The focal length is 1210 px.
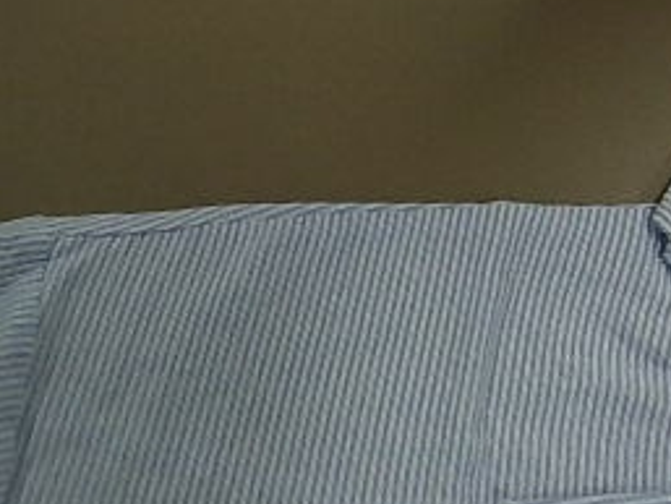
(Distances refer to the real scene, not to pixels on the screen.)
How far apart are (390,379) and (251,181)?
7.1 centimetres

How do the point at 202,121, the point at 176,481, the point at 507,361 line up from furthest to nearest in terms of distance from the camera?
1. the point at 202,121
2. the point at 507,361
3. the point at 176,481

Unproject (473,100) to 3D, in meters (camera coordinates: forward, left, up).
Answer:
(0.371, -0.043, 0.047)

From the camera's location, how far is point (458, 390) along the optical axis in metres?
0.327

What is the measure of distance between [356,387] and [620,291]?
0.267ft

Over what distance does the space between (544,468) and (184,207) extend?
12.3 centimetres

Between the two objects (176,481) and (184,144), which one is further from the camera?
(184,144)

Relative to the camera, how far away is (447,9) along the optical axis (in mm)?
385

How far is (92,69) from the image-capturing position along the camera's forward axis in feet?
1.185

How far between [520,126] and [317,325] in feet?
0.302

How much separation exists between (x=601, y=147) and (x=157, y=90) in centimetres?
13.6

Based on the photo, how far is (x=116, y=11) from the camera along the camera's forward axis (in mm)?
371

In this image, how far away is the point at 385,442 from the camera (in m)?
0.322

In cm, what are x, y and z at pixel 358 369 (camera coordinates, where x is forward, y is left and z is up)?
(33.0, -0.6, -3.2)

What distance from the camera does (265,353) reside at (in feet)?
1.079

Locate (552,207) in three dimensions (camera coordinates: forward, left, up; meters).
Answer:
(0.356, -0.063, 0.013)

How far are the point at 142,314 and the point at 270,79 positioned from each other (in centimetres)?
8.6

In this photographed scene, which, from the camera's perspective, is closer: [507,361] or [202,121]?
[507,361]

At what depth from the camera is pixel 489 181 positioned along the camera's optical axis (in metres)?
0.360

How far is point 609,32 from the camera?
1.272 ft

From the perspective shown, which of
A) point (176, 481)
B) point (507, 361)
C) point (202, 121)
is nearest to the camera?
point (176, 481)

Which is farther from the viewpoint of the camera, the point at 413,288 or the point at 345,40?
the point at 345,40

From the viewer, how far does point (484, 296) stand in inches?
13.38
